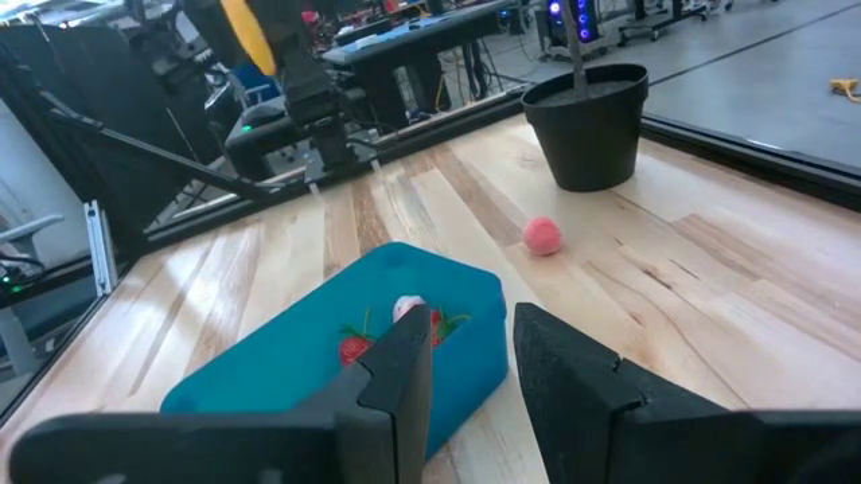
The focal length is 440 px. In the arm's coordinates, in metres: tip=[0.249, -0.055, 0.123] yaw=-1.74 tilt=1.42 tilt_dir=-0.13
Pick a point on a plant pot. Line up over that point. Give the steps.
Plant pot: at (587, 129)
Spot straight below the gripper: below the picture
Error right in the picture: about 0.117 m
Error up in the picture: about 0.318 m
Picture right, in the arm's axes = (cos(yaw), sin(yaw)) = (cos(-1.74), sin(-1.74)) = (-0.168, -0.986)
Picture up, in the arm's axes = (-sin(yaw), cos(yaw)) = (0.986, -0.168)
Move = error right * picture right + error up * picture up = 0.117 * (-0.168, -0.986) + 0.318 * (0.986, -0.168) = (0.294, -0.169) m
Target = tip + move = (0.249, -0.055) + (0.294, -0.169) = (0.543, -0.224) m
Distance to move = sqrt(0.294^2 + (-0.169)^2) = 0.339 m
Lined up to begin with (within 0.02 m)? 0.339 >= 0.02, so no
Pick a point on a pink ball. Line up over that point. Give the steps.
Pink ball: at (542, 235)
Spot straight below the gripper: below the picture
Error right in the picture: about 0.053 m
Error up in the picture: about 0.244 m
Picture right, in the arm's axes = (cos(yaw), sin(yaw)) = (cos(-1.74), sin(-1.74)) = (-0.168, -0.986)
Picture up, in the arm's axes = (-sin(yaw), cos(yaw)) = (0.986, -0.168)
Move = error right * picture right + error up * picture up = 0.053 * (-0.168, -0.986) + 0.244 * (0.986, -0.168) = (0.232, -0.093) m
Target = tip + move = (0.249, -0.055) + (0.232, -0.093) = (0.481, -0.148) m
Distance to move = sqrt(0.232^2 + (-0.093)^2) = 0.250 m
Lined up to begin with (within 0.02 m)? 0.250 >= 0.02, so no
